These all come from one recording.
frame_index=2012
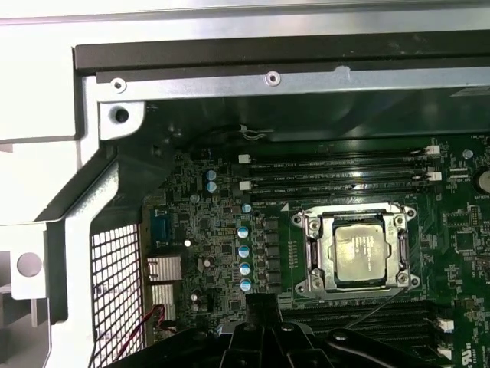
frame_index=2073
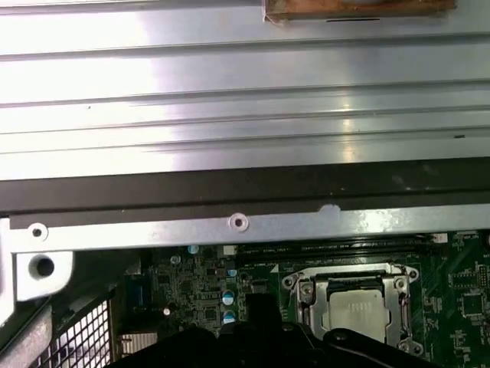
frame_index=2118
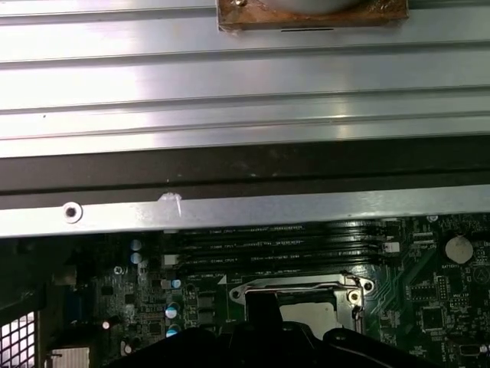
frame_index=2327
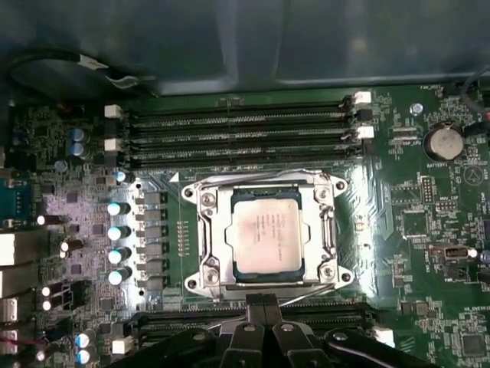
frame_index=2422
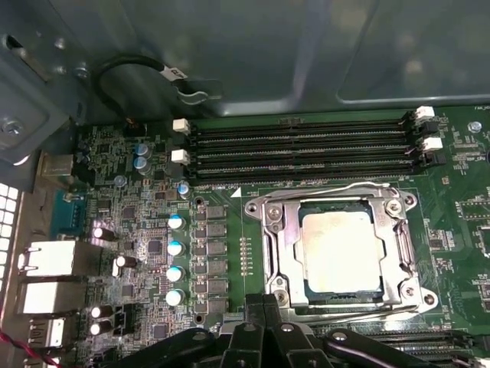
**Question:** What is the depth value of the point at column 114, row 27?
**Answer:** 13.3 cm.

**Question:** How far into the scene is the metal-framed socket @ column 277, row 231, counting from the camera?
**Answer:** 17.4 cm.

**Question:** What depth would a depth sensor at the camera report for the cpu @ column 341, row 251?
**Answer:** 16.6 cm.

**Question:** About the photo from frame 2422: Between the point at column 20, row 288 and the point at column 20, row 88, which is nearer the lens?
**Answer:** The point at column 20, row 88.

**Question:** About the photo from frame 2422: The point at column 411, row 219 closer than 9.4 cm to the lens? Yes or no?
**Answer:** No.

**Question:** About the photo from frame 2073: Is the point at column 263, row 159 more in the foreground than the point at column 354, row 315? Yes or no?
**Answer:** No.

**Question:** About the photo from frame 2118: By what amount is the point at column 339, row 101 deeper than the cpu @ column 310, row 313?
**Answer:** 4.9 cm.

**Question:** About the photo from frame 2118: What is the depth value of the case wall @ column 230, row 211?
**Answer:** 7.0 cm.

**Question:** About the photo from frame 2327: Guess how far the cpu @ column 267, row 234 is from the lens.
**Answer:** 18.0 cm.

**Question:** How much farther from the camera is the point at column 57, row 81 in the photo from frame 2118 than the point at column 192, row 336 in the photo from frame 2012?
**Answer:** 14.3 cm.

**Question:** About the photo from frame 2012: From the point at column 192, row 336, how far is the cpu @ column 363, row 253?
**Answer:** 17.5 cm.

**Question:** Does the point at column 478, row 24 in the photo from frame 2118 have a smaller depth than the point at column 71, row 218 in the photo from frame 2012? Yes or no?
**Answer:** No.

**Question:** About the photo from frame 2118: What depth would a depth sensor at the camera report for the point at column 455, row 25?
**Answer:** 25.6 cm.

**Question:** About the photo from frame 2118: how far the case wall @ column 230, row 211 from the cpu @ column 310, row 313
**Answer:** 16.5 cm.

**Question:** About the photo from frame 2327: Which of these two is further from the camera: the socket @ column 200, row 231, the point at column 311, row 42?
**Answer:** The socket @ column 200, row 231.

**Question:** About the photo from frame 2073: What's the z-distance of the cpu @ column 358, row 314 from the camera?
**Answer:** 21.6 cm.

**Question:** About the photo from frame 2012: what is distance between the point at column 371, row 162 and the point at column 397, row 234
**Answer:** 6.2 cm.

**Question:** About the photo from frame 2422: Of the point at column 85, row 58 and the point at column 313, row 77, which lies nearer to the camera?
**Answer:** The point at column 85, row 58.

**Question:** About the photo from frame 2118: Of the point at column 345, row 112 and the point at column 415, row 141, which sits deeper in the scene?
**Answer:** The point at column 345, row 112.

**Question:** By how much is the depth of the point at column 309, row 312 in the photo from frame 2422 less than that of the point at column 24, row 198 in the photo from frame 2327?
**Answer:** 2.5 cm.

